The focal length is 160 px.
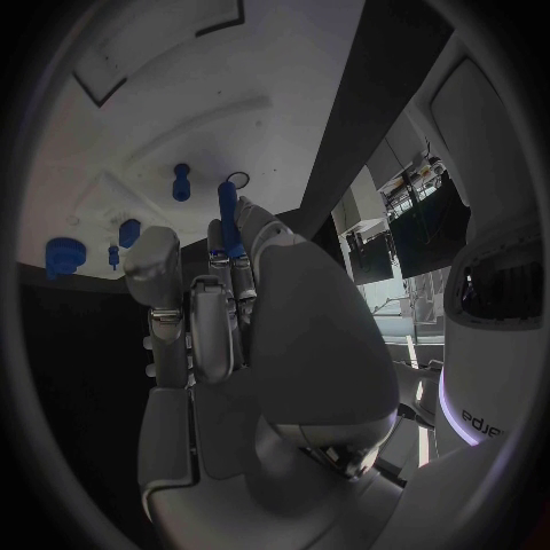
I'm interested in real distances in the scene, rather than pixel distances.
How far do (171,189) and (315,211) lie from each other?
0.810 ft

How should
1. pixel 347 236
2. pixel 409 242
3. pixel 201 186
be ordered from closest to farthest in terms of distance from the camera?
pixel 201 186 < pixel 409 242 < pixel 347 236

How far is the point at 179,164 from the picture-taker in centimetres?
9.0

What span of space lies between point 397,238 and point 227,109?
1.221m

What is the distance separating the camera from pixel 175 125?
0.066m

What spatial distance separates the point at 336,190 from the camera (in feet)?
0.736

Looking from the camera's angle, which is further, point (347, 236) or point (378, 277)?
point (347, 236)

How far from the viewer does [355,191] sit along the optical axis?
1.287m

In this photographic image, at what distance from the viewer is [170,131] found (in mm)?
67

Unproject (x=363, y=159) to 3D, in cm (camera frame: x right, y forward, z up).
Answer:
(12.1, 16.0, 12.2)

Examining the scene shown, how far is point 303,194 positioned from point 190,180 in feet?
0.501

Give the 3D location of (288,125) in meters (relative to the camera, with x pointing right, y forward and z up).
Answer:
(0.013, 0.097, 0.093)

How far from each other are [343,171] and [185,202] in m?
0.196

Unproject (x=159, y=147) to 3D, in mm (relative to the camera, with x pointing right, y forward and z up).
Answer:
(-72, 71, 67)

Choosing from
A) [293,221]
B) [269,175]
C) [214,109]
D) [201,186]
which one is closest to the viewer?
[214,109]

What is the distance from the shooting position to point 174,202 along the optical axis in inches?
4.90

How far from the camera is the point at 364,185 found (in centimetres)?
131.1

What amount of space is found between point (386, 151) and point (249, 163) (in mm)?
1009

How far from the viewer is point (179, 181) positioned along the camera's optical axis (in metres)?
0.090

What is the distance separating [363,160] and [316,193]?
3.14 inches

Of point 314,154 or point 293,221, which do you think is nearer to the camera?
point 314,154

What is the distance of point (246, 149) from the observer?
0.104m

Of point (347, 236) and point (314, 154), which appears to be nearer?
point (314, 154)
